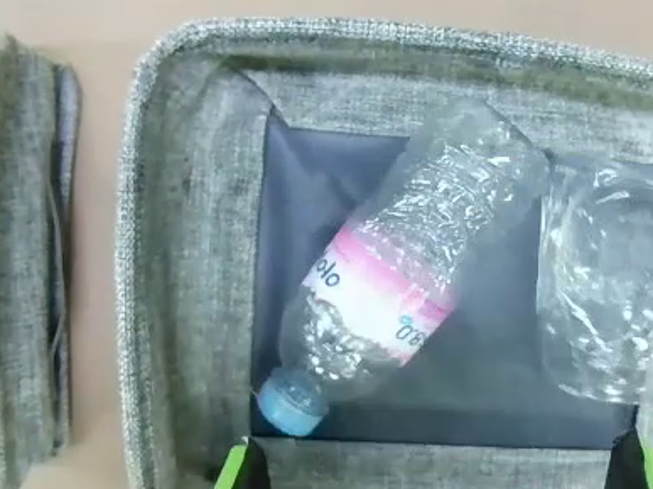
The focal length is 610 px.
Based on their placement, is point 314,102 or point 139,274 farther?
point 314,102

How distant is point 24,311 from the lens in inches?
10.31

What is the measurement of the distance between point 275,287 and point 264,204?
0.132ft

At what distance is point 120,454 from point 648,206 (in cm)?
31.4

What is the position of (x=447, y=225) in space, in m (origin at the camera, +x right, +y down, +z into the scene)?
(0.051, -0.008, 0.253)

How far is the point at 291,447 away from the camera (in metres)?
0.305

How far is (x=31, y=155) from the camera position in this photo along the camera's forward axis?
26.3 centimetres

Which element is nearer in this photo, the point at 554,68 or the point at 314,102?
the point at 554,68

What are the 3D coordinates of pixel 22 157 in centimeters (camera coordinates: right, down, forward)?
(-13.9, -4.1, 25.5)

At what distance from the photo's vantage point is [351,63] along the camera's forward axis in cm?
25.5

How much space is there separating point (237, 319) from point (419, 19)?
0.566 feet

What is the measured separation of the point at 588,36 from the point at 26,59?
273 mm

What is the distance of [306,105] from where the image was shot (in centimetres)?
28.2

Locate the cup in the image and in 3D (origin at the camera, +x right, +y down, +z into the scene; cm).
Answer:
(625, 289), at (14.7, 2.1, 27.8)

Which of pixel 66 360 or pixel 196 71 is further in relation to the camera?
pixel 66 360

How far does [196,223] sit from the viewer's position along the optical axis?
0.947ft

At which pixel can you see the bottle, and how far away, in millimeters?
(397, 279), 246 millimeters

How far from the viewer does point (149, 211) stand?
0.791 ft

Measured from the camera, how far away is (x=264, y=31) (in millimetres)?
213
